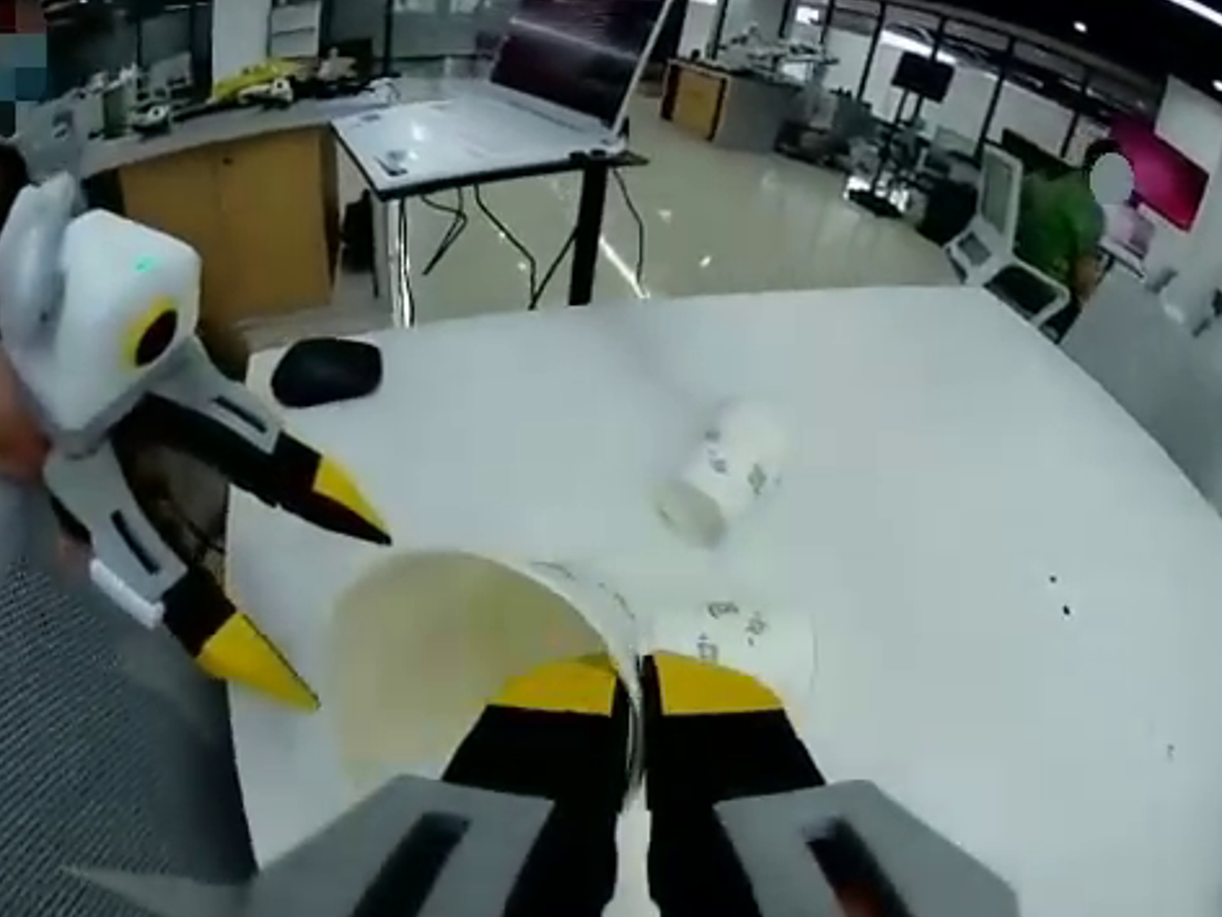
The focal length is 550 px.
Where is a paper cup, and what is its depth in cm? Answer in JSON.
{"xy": [736, 467], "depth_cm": 33.9}
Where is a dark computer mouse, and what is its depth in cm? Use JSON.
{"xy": [322, 371], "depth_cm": 39.0}
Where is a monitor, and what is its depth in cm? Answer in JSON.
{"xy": [591, 9], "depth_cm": 51.9}
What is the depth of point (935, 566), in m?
0.37
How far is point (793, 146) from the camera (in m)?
4.49
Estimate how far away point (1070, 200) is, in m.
1.43
